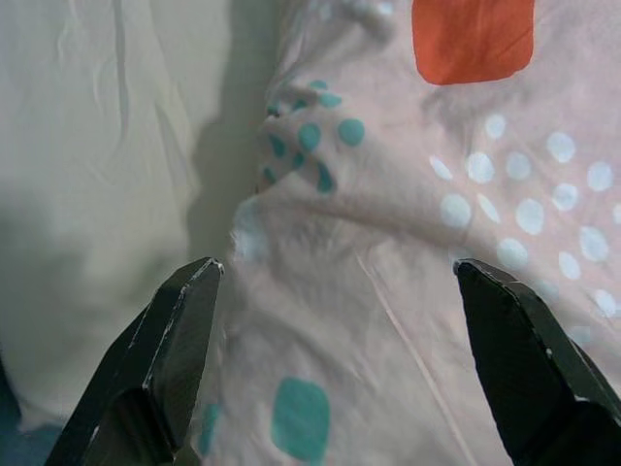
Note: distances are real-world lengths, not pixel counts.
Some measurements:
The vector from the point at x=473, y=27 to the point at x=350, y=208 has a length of 127 mm.
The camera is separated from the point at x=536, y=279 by 177 mm.
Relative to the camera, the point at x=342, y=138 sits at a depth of 180 mm.
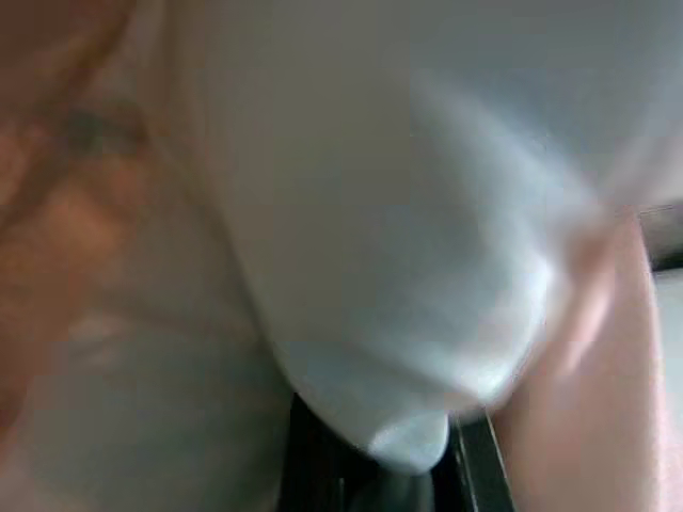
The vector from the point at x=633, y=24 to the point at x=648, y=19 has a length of 3 mm.
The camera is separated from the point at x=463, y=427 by 63 mm.
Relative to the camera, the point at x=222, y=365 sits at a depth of 82 mm.
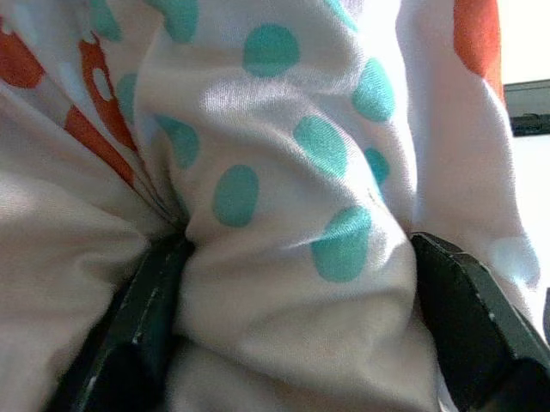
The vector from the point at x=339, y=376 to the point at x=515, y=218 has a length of 68 mm.
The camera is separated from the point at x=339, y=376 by 69 mm.
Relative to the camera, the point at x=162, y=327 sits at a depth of 73 mm.
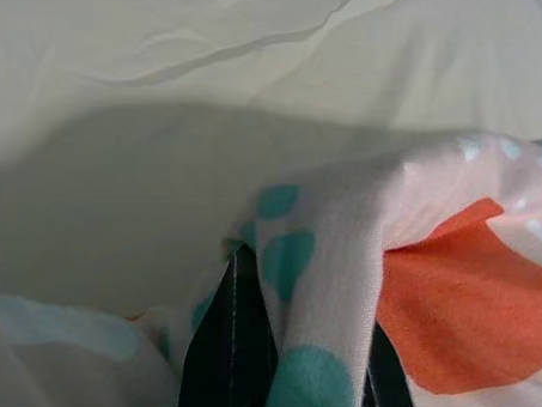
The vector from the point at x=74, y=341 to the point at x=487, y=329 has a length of 89 mm.
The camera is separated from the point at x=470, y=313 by 110 mm.
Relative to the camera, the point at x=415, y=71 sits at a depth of 407 mm.
